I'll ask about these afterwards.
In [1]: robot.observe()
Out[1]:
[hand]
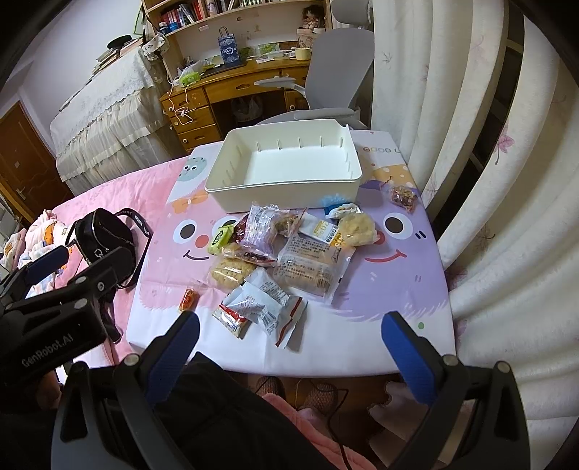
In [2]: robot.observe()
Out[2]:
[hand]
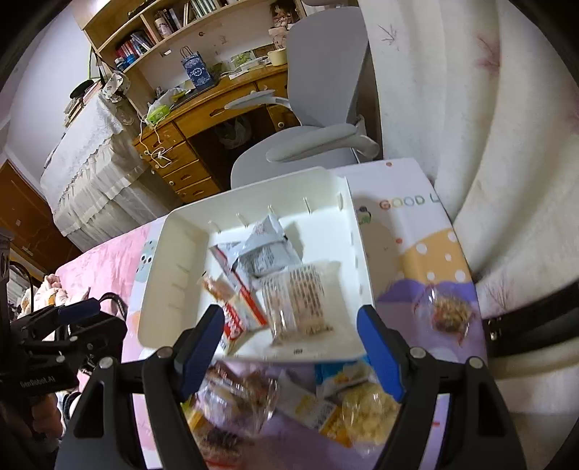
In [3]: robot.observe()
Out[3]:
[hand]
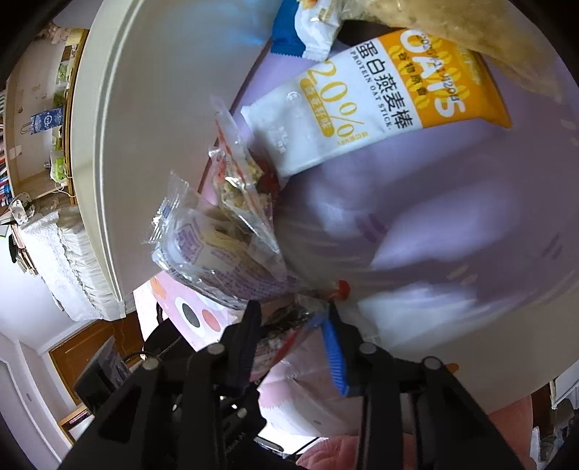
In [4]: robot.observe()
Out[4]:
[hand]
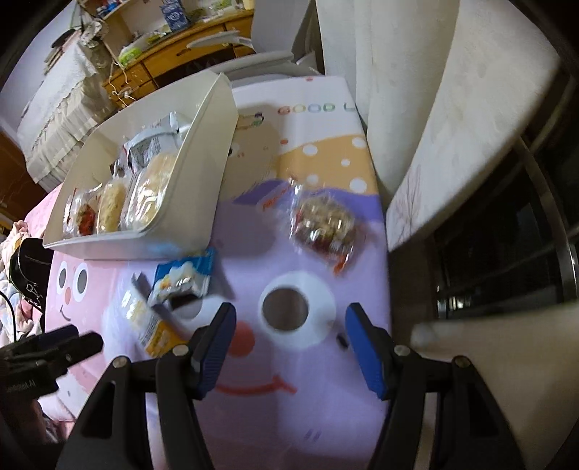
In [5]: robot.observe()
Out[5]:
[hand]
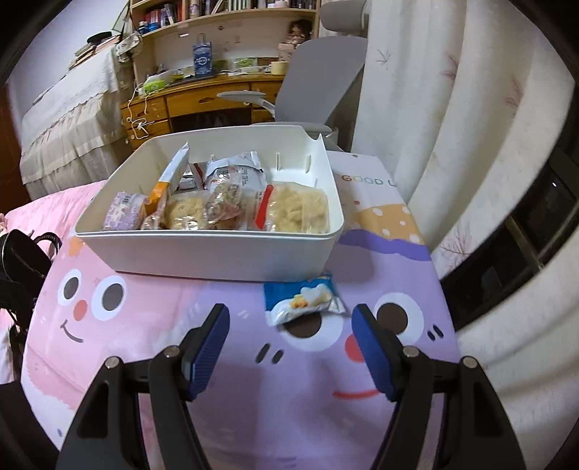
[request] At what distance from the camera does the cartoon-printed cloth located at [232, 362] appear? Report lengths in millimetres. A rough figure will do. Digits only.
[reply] 187
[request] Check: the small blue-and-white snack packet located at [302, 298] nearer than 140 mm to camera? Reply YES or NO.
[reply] NO
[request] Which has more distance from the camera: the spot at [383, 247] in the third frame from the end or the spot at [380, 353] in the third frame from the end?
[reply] spot at [383, 247] in the third frame from the end
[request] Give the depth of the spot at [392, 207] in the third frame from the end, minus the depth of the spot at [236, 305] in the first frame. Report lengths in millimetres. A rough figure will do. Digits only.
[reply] -221
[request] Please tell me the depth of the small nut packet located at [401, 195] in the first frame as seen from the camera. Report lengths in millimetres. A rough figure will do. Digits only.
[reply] 423
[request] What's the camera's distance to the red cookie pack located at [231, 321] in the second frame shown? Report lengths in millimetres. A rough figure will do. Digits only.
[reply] 293
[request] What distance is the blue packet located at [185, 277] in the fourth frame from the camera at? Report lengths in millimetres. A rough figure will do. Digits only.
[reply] 177
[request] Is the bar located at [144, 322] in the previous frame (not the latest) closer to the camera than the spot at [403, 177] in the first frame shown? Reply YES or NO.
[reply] YES
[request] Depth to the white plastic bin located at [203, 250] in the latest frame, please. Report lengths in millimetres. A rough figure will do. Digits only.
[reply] 190
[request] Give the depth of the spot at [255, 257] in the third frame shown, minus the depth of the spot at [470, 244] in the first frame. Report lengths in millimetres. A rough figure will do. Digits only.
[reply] -249
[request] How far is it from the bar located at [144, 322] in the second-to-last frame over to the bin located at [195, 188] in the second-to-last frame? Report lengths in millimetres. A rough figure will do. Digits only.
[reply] 143
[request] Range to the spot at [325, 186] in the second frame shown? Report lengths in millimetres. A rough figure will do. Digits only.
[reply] 323
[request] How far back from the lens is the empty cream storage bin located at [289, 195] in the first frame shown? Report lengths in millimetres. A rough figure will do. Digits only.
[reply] 424
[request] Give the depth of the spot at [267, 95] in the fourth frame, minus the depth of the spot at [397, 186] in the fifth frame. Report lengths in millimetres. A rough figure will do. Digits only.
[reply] -90
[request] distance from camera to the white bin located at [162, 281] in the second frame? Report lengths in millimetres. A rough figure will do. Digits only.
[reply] 322
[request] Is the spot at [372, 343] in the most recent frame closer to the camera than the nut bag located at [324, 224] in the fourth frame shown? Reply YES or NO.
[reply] YES
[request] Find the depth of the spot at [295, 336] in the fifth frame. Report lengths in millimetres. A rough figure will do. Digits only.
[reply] 208
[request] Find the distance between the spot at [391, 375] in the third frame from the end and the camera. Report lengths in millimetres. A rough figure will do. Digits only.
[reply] 61
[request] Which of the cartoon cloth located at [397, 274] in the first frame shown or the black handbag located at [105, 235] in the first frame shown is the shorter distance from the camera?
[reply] cartoon cloth
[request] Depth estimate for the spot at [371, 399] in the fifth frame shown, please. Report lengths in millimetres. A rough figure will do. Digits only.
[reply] 165
